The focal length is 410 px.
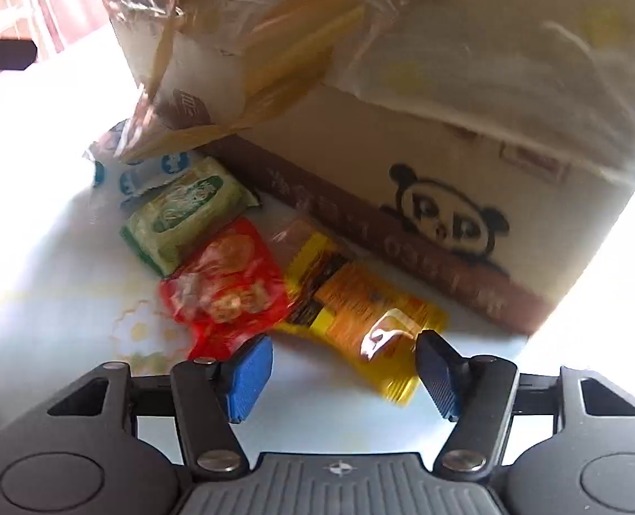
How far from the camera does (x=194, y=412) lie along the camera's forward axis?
72 millimetres

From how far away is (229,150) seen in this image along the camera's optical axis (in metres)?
0.217

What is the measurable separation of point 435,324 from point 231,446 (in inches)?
4.75

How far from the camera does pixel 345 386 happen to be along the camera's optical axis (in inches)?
6.42

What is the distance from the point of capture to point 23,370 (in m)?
0.182

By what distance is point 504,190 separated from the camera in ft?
0.374

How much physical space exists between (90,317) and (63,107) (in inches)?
10.45

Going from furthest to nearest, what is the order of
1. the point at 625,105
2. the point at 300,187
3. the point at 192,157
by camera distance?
the point at 192,157, the point at 300,187, the point at 625,105

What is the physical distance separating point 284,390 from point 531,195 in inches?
4.70

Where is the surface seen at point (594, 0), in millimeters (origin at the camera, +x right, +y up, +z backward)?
(54, 51, -57)

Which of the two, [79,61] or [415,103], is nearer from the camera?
[415,103]

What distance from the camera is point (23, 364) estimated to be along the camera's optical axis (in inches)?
7.25

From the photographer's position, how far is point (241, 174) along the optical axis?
22.8 cm

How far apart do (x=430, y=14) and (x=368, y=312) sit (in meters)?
0.115

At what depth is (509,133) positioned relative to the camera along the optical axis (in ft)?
0.314

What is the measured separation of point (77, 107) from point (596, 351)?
0.442m

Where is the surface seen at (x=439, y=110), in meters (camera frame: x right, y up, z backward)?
(0.033, 0.040, -0.104)

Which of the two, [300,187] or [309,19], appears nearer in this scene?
[309,19]

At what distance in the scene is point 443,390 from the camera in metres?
0.098

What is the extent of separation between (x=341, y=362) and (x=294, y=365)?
0.066 ft

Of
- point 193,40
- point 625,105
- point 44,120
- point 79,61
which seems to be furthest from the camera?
point 79,61

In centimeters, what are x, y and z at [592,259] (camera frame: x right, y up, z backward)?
(8.5, -0.1, -10.9)

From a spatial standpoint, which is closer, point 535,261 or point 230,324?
point 535,261
